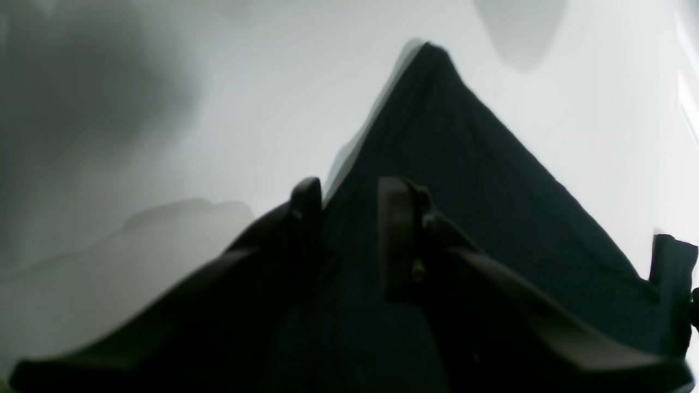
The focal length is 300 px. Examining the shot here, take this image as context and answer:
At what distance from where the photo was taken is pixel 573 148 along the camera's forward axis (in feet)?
1.048

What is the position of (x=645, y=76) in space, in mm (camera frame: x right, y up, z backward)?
(417, 177, -419)

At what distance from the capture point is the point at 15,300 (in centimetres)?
13.7

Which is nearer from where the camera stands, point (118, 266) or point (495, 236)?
point (118, 266)

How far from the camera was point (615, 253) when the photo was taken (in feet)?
1.103

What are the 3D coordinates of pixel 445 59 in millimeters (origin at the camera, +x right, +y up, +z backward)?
(79, 123, -260)

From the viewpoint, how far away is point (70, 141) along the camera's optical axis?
153 mm

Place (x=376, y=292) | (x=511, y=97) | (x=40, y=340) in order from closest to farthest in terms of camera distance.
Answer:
(x=40, y=340) < (x=376, y=292) < (x=511, y=97)

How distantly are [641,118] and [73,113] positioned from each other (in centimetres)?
59.6

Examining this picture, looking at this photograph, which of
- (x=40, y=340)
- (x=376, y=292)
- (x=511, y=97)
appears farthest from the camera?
(x=511, y=97)

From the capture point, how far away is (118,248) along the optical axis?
0.156 metres

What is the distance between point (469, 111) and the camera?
263 mm

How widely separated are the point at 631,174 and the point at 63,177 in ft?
1.783

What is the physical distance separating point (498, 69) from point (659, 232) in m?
0.332

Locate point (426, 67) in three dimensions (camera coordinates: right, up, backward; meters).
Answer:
(0.060, 0.111, -0.250)

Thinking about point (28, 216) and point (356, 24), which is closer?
point (28, 216)

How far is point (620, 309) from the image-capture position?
33.1 cm

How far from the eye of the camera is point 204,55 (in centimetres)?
18.4

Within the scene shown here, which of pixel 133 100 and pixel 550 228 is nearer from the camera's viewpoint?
pixel 133 100

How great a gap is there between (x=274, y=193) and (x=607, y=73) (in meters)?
0.441

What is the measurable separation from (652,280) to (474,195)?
31.1 cm

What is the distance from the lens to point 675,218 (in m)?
0.411

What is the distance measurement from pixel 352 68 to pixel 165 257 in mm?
178
